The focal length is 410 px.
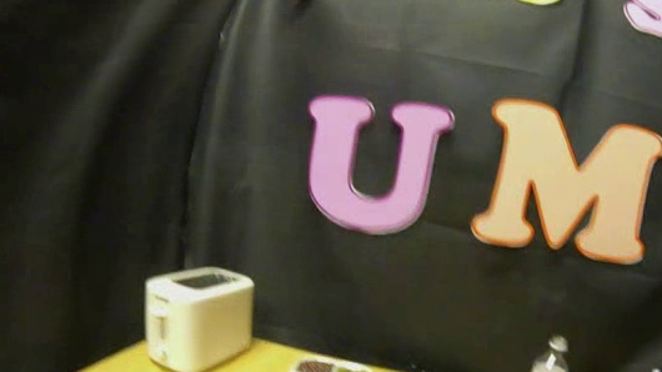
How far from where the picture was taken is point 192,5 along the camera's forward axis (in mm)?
776

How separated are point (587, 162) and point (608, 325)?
391mm

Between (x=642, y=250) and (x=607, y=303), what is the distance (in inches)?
5.85

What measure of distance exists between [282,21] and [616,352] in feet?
3.704

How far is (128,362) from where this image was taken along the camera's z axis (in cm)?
62.4

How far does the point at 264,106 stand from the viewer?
859 mm

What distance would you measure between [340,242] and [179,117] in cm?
47.1

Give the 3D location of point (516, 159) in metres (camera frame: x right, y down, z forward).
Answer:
(0.345, -0.068, 0.702)

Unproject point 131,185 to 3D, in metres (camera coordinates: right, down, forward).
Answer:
(-0.402, -0.021, 0.733)

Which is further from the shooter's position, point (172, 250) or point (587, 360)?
point (172, 250)

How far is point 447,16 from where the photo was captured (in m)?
0.763

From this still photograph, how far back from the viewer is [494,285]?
708 mm

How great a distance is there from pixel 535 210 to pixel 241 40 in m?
0.774

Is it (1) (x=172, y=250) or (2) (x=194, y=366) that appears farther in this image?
(1) (x=172, y=250)

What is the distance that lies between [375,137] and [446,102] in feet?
0.525

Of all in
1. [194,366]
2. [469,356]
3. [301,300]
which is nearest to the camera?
[194,366]

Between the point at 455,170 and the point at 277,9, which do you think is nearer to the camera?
the point at 455,170

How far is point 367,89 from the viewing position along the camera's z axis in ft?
2.637

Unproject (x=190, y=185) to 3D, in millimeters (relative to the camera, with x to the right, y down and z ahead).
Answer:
(-321, -14, 873)

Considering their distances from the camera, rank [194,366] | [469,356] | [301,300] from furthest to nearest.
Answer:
[301,300], [469,356], [194,366]

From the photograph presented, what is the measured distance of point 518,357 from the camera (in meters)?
0.682

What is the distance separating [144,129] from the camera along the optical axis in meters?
0.743

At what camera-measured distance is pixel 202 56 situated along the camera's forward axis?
851 millimetres
